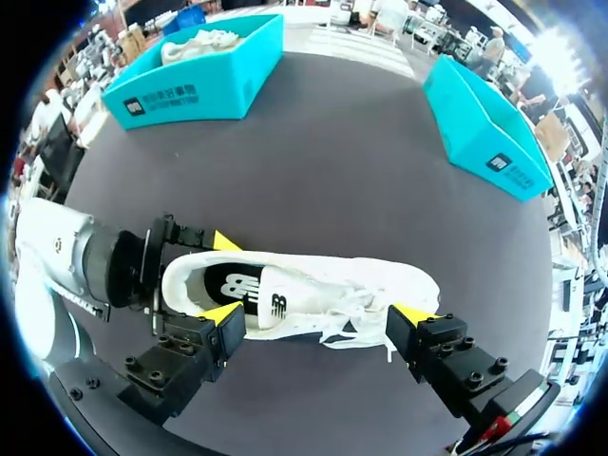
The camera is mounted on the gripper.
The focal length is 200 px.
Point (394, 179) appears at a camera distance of 297mm.
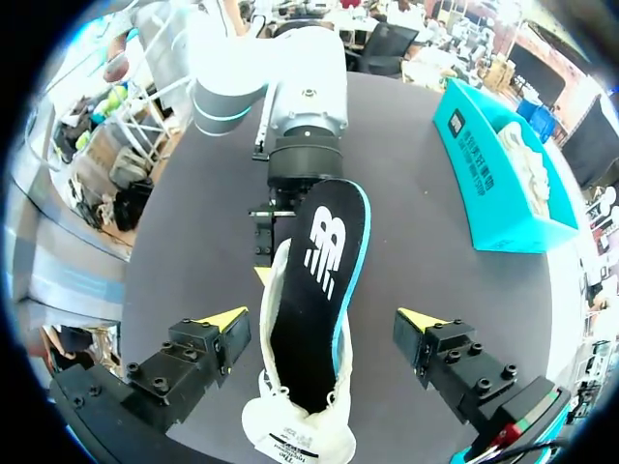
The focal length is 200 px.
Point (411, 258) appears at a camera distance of 280mm.
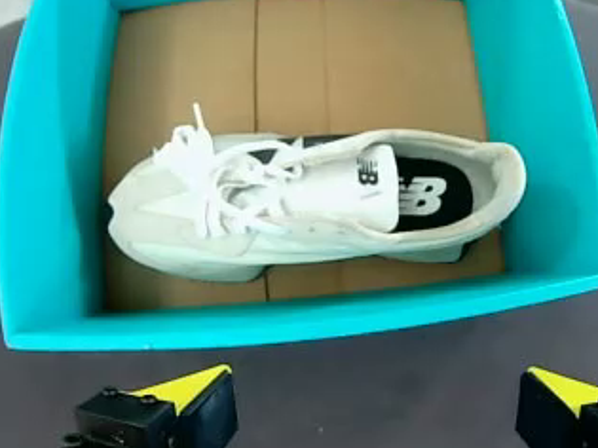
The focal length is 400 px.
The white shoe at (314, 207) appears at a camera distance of 229mm.
